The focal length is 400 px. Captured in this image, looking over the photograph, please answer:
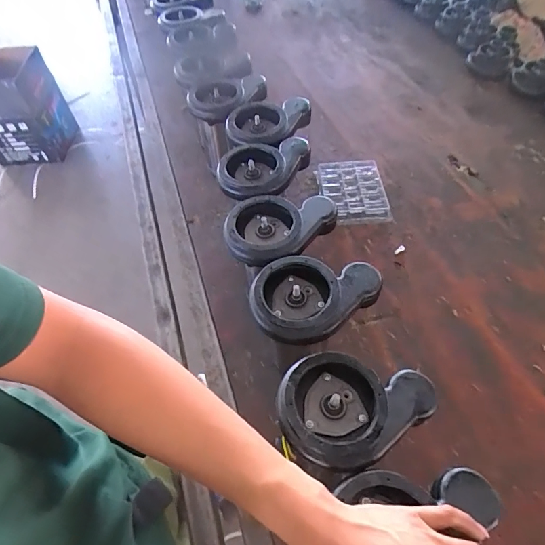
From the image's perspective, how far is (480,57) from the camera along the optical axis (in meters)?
1.206

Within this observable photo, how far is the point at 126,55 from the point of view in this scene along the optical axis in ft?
4.609

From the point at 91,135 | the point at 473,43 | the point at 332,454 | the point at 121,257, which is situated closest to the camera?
the point at 332,454

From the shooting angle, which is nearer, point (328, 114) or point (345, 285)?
point (345, 285)

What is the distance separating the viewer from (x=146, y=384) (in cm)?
30.1

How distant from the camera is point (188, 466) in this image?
0.301m

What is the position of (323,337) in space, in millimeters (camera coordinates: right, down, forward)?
(61, 79, 479)

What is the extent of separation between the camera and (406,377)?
0.439 meters

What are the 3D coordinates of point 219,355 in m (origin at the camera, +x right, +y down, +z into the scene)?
(-0.088, 0.139, 0.659)

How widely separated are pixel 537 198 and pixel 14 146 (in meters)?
2.381

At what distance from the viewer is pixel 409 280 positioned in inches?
29.12

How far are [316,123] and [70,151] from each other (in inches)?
73.56

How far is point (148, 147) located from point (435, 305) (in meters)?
0.813

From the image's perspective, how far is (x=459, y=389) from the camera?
0.604 meters

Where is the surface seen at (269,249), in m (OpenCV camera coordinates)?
(-0.004, -0.032, 0.552)

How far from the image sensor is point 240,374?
63.1 cm

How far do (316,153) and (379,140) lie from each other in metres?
0.176

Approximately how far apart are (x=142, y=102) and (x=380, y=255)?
80.7 cm

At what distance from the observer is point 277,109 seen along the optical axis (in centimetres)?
72.6

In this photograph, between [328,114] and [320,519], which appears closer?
[320,519]

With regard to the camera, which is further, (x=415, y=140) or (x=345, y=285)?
(x=415, y=140)

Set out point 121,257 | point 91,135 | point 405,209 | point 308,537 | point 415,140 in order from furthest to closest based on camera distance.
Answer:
point 91,135, point 121,257, point 415,140, point 405,209, point 308,537

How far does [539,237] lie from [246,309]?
2.004ft
